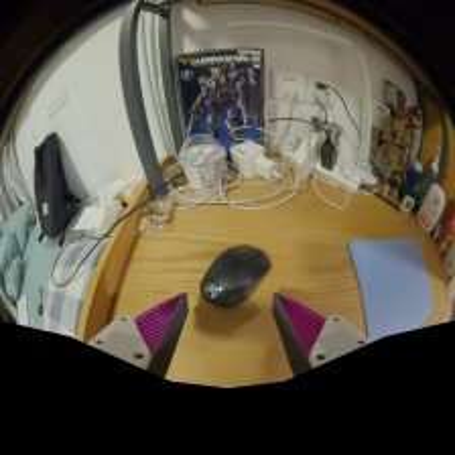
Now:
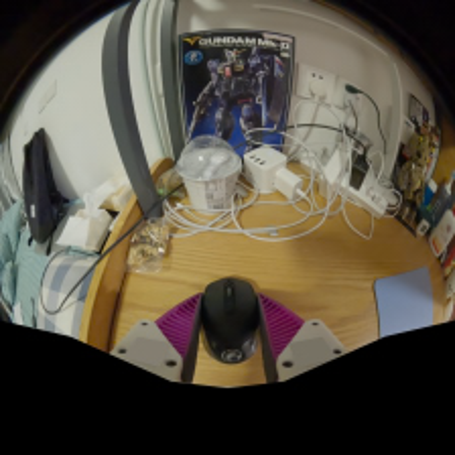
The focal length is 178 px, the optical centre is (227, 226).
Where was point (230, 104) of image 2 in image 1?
[217, 110]
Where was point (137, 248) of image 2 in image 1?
[146, 218]
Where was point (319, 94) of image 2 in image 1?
[292, 94]
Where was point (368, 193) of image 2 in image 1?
[341, 173]
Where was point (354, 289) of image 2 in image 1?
[326, 245]
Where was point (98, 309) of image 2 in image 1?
[112, 260]
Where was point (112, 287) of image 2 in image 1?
[125, 246]
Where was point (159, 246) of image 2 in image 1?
[164, 215]
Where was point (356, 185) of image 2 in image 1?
[327, 166]
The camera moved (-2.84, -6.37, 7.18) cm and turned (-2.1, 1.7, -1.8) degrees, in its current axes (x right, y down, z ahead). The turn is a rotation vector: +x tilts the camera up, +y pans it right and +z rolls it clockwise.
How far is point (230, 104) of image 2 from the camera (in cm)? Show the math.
Same point in image 1: (217, 110)
Lens distortion: too large to triangulate
Estimated depth ~ 25.3 cm
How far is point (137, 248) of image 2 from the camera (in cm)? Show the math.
Same point in image 1: (146, 218)
Lens distortion: too large to triangulate
Estimated depth ~ 22.9 cm
